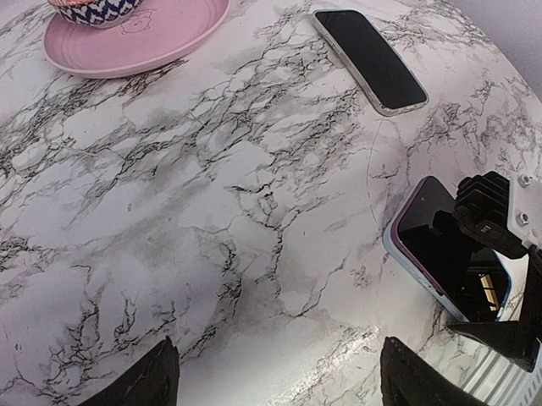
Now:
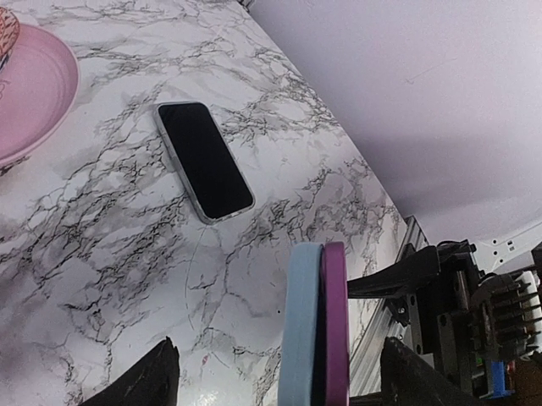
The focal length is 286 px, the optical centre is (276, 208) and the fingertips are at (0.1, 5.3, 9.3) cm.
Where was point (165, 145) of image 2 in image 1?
[329, 45]
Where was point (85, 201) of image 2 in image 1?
[254, 91]
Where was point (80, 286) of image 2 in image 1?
[250, 168]
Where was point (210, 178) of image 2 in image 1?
[381, 73]
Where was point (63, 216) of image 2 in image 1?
[231, 105]
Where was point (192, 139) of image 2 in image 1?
[356, 39]
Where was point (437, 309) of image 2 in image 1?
out of view
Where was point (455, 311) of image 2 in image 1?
out of view
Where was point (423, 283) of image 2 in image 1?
out of view
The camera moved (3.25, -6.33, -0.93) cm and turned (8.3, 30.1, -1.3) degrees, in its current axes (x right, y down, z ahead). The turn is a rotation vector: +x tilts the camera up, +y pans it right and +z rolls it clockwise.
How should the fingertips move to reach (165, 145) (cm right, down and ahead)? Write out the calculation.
In image 1: (329, 45)
Lens distortion: too large to triangulate
Depth by eye ~ 28.9 cm
Right of the camera ~ -12.0 cm
Down from the camera ~ -6.8 cm
From the fingertips = (right, down, depth) - fingertips = (-12.0, -6.8, 28.9) - (0.1, 5.3, 9.3) = (-12.1, -12.1, 19.6) cm
Between the fingers? no
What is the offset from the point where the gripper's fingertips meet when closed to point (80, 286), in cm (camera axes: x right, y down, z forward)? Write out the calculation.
In image 1: (250, 168)
Lens distortion: too large to triangulate
Depth by eye ~ 18.1 cm
Right of the camera ~ -15.3 cm
Down from the camera ~ 6.0 cm
From the fingertips = (right, down, depth) - fingertips = (-15.3, 6.0, 18.1) - (0.1, 5.3, 9.3) = (-15.4, 0.7, 8.8) cm
Between the fingers? no
